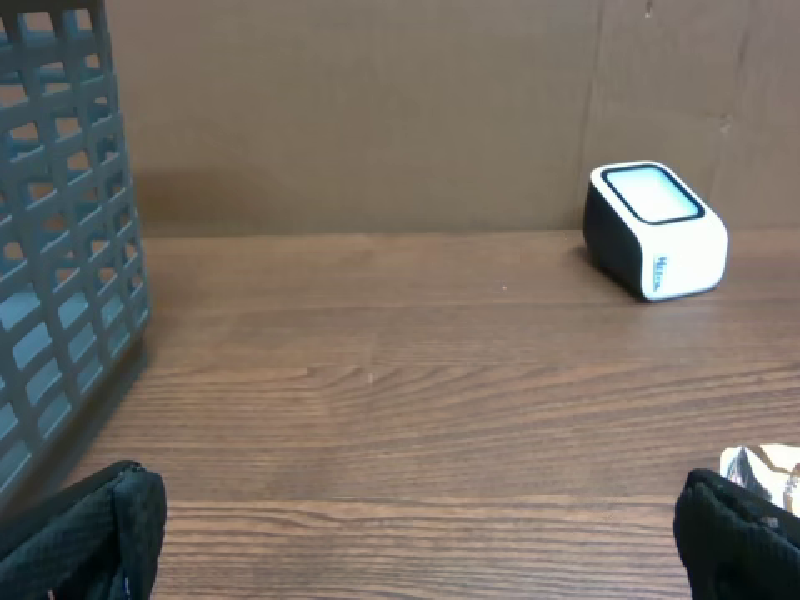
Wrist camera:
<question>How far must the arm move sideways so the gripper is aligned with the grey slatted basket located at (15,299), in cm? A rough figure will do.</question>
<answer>Left: 19 cm.</answer>
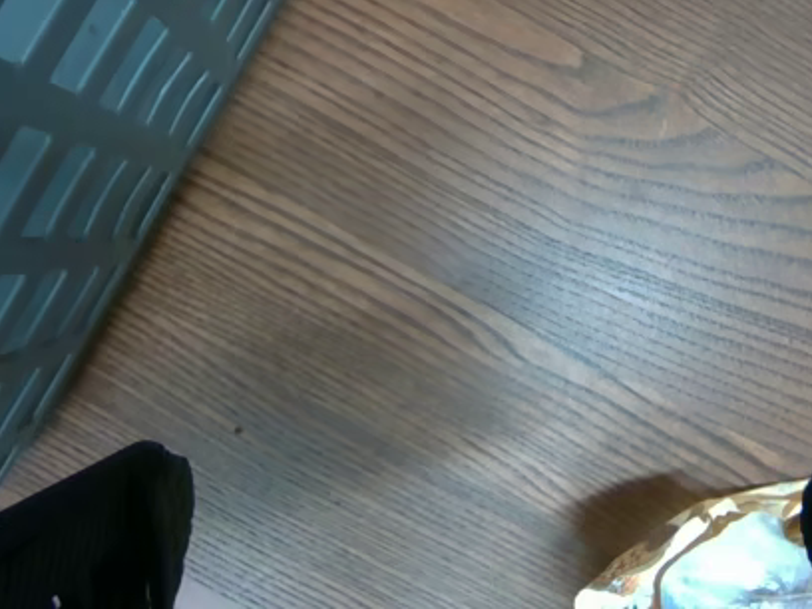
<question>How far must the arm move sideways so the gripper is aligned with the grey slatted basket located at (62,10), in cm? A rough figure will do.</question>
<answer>Left: 9 cm.</answer>
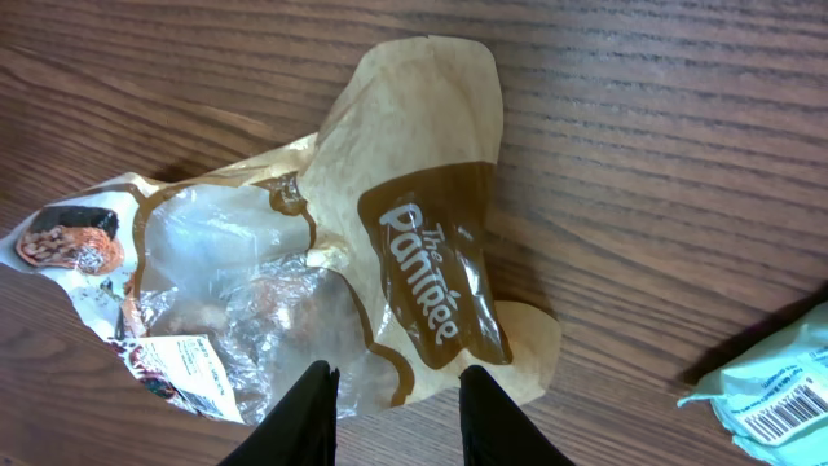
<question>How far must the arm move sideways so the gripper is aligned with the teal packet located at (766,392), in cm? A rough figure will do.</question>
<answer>Right: 13 cm.</answer>
